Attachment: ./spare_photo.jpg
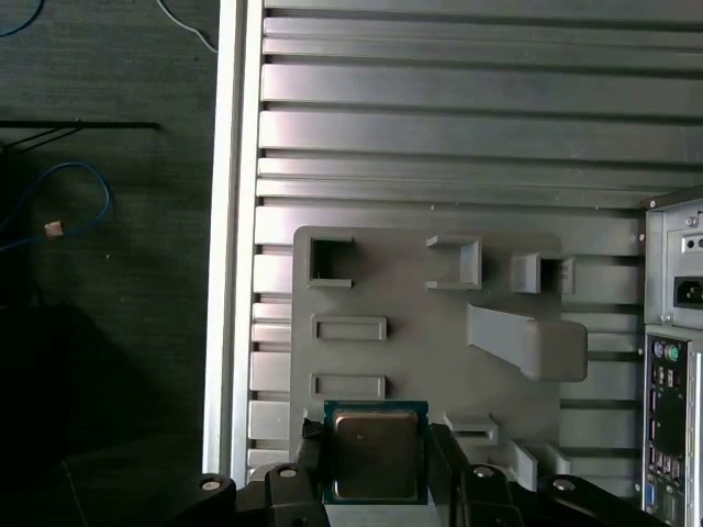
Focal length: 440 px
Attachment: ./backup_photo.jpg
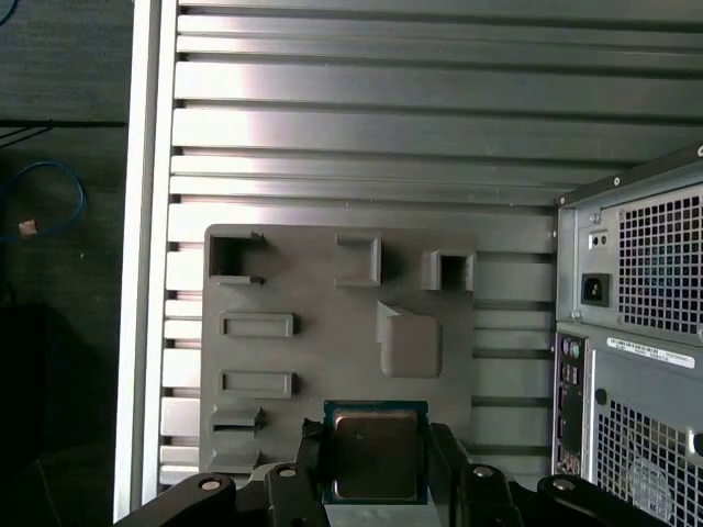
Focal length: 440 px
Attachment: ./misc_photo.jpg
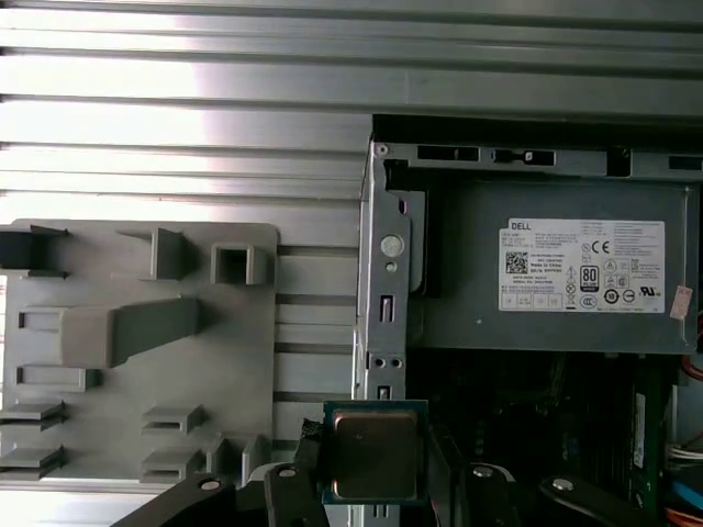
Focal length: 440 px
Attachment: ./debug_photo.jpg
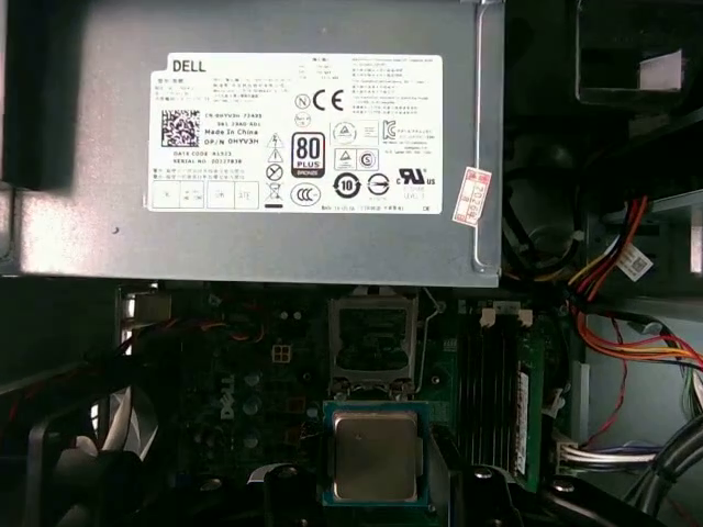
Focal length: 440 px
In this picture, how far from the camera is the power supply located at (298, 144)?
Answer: 4.5 in.
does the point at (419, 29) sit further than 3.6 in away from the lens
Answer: Yes.
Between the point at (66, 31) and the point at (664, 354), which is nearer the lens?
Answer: The point at (66, 31).
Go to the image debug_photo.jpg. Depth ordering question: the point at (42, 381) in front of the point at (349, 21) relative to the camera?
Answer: No.
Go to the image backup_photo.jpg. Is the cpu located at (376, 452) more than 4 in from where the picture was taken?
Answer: Yes.
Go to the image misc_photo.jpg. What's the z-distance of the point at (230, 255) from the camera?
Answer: 12.9 in.
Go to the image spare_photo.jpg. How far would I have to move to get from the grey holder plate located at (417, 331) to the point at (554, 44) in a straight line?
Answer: 10.5 in.
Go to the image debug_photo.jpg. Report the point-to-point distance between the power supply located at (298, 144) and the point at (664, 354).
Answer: 8.2 in.
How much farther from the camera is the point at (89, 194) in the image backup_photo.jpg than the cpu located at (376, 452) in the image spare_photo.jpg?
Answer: 42.2 in.
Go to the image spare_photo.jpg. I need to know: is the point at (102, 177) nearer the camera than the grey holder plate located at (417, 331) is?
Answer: No.
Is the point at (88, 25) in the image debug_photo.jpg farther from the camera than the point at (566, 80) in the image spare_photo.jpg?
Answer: No.
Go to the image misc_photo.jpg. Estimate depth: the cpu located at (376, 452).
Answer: 5.9 in.
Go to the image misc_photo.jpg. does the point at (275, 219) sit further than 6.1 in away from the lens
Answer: Yes.
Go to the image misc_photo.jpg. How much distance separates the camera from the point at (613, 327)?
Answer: 7.9 in.
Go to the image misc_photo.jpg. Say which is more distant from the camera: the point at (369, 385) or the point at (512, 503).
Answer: The point at (369, 385).
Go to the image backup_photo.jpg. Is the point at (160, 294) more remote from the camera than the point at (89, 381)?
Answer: No.
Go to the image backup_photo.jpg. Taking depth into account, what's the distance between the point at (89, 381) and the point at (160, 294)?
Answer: 41.8 in.
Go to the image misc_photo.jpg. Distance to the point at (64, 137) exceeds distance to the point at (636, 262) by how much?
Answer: 6.2 in.
